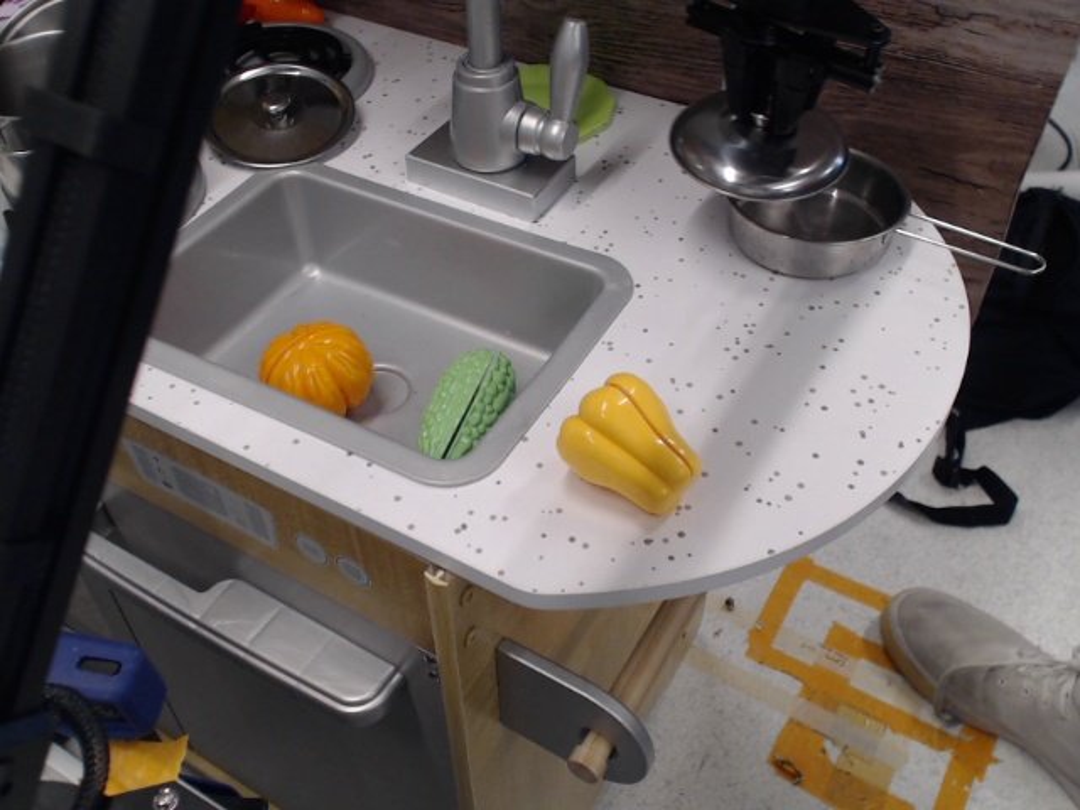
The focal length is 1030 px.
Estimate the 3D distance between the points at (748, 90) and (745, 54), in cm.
2.7
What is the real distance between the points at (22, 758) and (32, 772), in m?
0.006
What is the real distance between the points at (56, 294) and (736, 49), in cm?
39.9
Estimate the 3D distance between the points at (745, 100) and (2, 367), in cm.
42.5
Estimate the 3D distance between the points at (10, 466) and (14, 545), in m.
0.015
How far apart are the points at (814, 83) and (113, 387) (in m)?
0.394
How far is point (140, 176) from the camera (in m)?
0.178
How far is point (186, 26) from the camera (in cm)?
17.5
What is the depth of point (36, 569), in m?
0.191
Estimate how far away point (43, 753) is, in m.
0.206
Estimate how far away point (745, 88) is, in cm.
51.8
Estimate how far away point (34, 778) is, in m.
0.206
